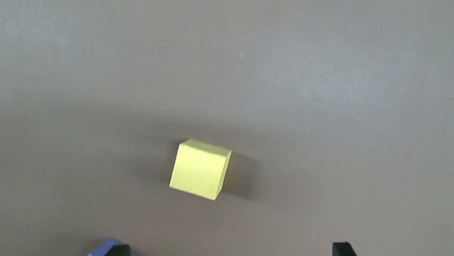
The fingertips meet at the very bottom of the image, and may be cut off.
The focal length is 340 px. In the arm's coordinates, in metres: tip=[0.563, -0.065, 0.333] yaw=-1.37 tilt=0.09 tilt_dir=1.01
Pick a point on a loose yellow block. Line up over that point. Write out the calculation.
Loose yellow block: at (199, 169)
Going straight down, the gripper lands at: (260, 151)
Gap right in the image ≈ -0.077 m
Gap up in the image ≈ -0.015 m
Image right, in the arm's axes = (cos(yaw), sin(yaw)) = (cos(-1.37), sin(-1.37)) = (0.199, -0.980)
Image up, in the arm's axes = (-sin(yaw), cos(yaw)) = (0.980, 0.199)
Move = gap right × image right + gap up × image up = -0.077 × (0.199, -0.980) + (-0.015) × (0.980, 0.199) = (-0.030, 0.072) m
Target = tip + move = (0.563, -0.065) + (-0.030, 0.072) = (0.533, 0.007) m
Length of the move = √((-0.030)² + 0.072²) = 0.078 m
Already lined up (within 0.02 m)? 0.078 ≥ 0.02, so no
